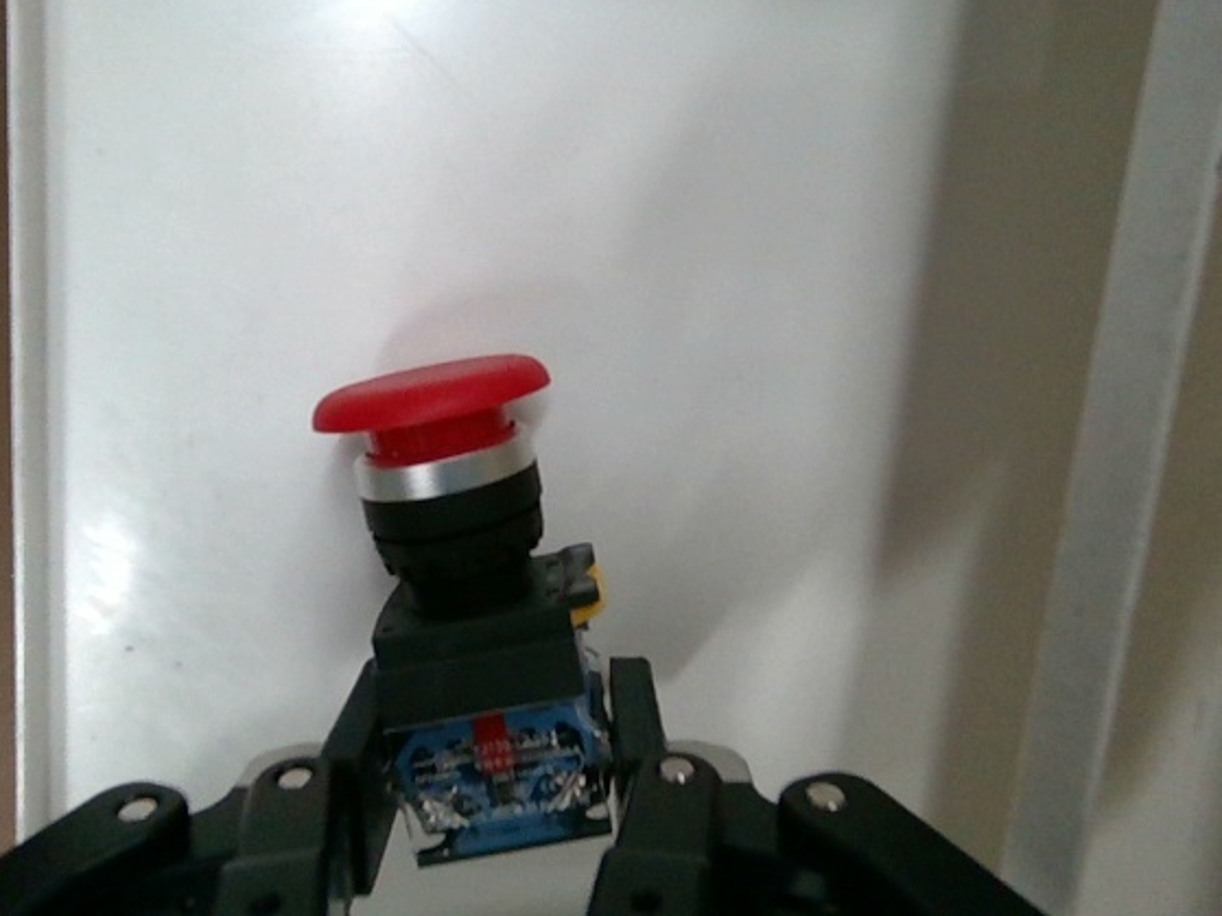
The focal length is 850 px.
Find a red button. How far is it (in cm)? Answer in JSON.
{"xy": [431, 405], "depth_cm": 12.9}
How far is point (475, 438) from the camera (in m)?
0.133
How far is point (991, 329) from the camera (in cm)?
17.0
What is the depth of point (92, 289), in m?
0.149
